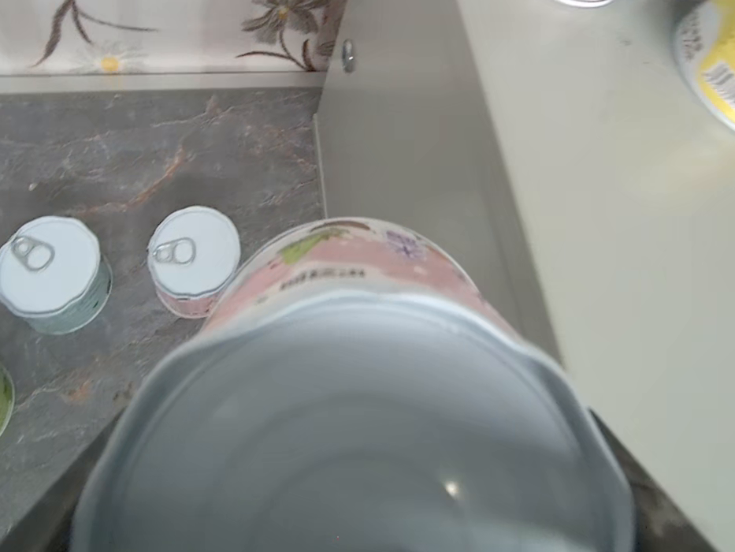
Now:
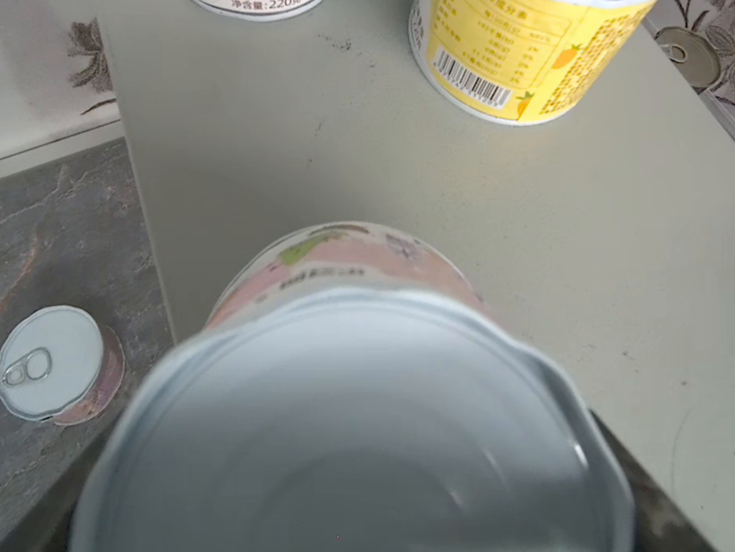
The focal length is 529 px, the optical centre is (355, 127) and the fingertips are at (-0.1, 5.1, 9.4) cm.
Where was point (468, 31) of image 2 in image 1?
out of view
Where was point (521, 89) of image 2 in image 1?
out of view
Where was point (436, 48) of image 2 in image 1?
[715, 61]
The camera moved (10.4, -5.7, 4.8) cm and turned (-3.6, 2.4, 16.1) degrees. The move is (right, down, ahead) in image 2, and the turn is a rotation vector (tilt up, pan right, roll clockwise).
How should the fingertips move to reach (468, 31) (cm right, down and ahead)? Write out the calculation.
In image 1: out of view, so can't triangulate
Depth by eye ≈ 16.9 cm
Right of the camera ≈ 3.6 cm
Down from the camera ≈ -2.9 cm
Offset = (right, down, depth) − fingertips = (3.6, -2.9, 16.9) − (-0.1, 5.1, 9.4) = (3.7, -8.0, 7.5) cm
Would the fingertips close on that exact spot? no
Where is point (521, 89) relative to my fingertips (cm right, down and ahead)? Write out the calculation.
In image 1: out of view, so can't triangulate
Depth by eye ≈ 17.7 cm
Right of the camera = (x − centre x) × depth / focal length = (521 − 355) × 17.7 / 529 = 5.6 cm
Down from the camera = (y − centre y) × depth / focal length = (89 − 127) × 17.7 / 529 = -1.3 cm
Offset = (right, down, depth) − fingertips = (5.6, -1.3, 17.7) − (-0.1, 5.1, 9.4) = (5.7, -6.4, 8.3) cm
Would the fingertips close on that exact spot? no
